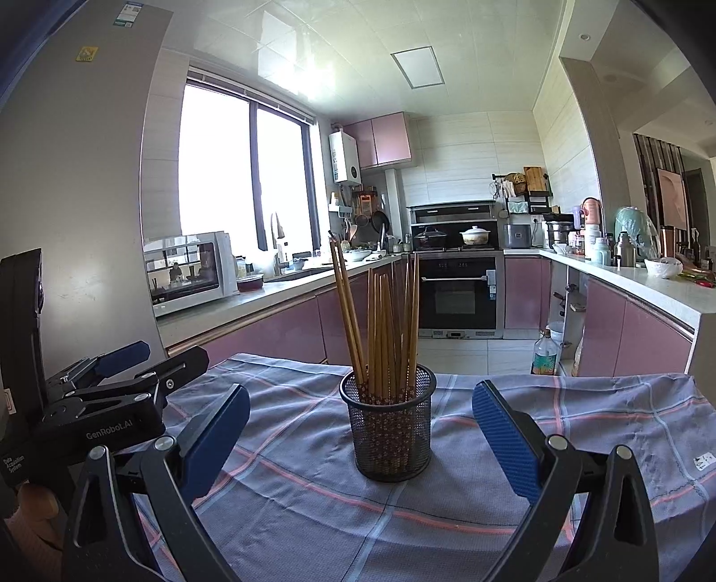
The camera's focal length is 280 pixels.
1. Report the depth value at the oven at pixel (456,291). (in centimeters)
I'd estimate 234.9 cm.
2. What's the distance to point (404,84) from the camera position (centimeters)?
Depth: 175.5 cm.
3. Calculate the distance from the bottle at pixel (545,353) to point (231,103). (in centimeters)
274.2 cm
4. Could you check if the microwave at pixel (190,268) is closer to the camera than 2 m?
Yep
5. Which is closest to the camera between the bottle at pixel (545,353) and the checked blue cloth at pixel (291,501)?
The checked blue cloth is the nearer one.
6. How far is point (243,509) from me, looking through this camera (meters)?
It's 0.198 m away.
